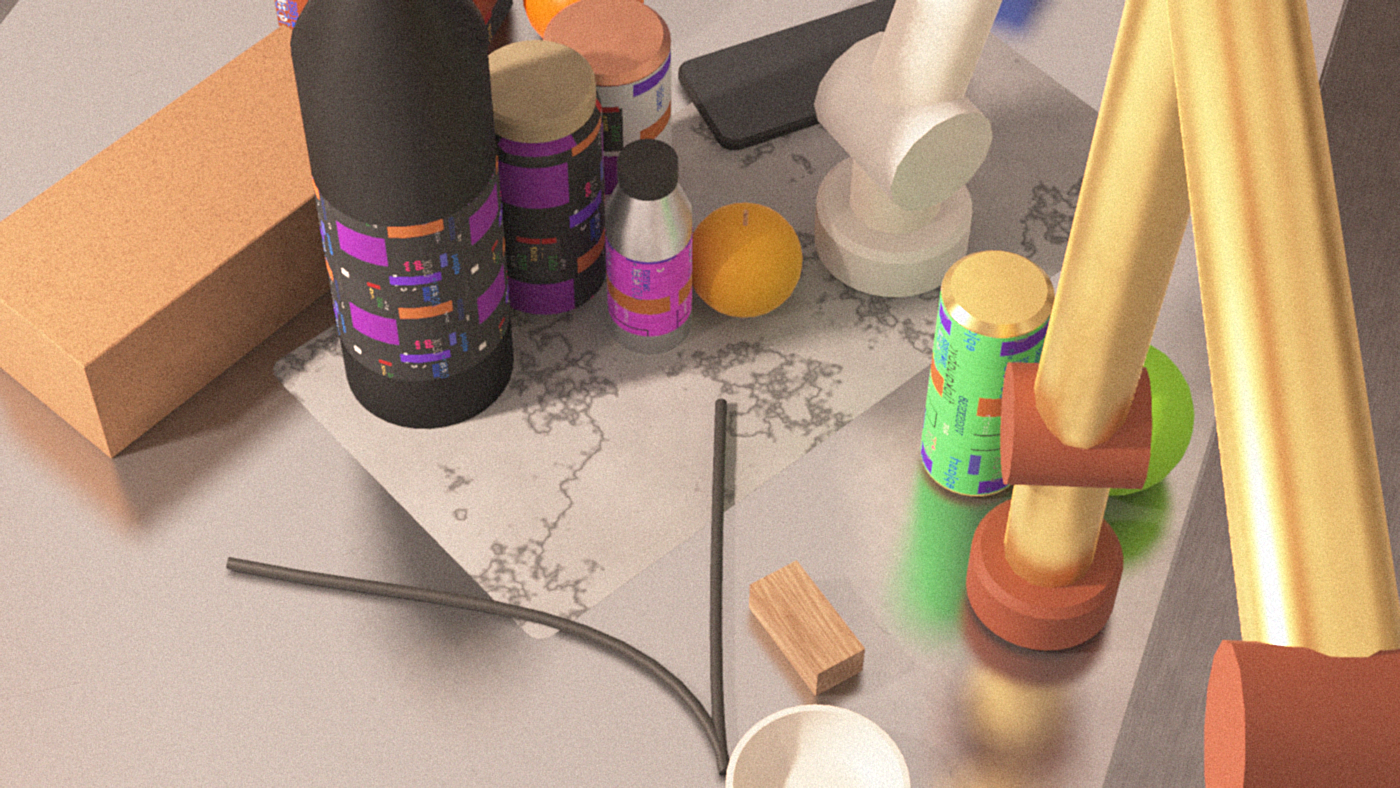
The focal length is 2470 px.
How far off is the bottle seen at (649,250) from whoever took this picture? Roughly 1.229 m.
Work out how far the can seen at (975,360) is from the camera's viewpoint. 1.152 m.
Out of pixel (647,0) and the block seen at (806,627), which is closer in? It looks like the block seen at (806,627) is nearer.
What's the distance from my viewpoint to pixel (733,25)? Approximately 1.447 m.
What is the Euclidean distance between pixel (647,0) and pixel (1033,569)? Approximately 0.476 m.
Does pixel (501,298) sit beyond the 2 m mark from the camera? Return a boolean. False
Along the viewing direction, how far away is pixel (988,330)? The depth is 1.135 m.
